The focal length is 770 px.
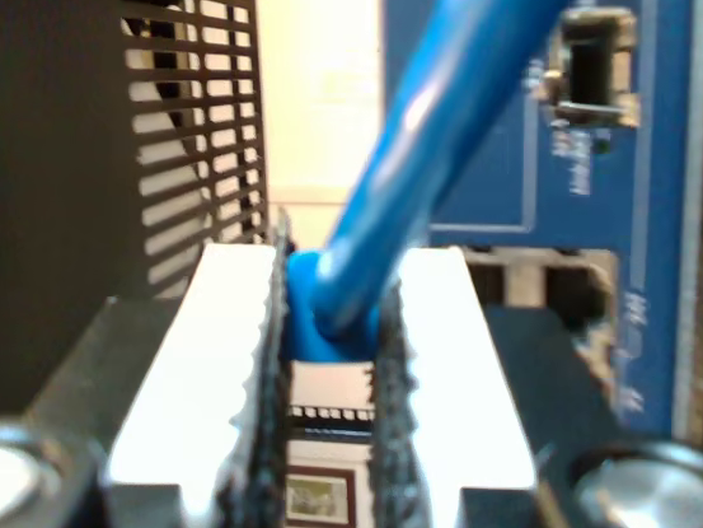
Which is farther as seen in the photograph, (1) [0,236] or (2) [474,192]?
(1) [0,236]

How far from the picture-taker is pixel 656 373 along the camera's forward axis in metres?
0.12

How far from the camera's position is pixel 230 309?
91mm

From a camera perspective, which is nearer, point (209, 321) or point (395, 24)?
point (209, 321)

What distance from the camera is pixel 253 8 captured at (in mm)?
506

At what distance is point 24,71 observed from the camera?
29.0 centimetres

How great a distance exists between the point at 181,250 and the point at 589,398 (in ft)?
1.16

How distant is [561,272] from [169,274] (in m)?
0.30

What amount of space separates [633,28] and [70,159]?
0.844 feet

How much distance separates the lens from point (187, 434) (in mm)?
70

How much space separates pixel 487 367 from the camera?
0.08 metres

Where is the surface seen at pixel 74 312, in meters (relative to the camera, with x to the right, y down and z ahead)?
(-0.115, 0.020, 0.322)

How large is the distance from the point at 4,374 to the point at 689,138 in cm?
25.4

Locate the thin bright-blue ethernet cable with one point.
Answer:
(448, 124)

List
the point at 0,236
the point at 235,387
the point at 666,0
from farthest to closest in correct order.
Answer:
the point at 0,236 > the point at 666,0 > the point at 235,387

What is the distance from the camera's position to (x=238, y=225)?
48.9cm

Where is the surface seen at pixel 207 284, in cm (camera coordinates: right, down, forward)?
(-1.8, 0.3, 9.7)

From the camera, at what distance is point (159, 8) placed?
0.38m
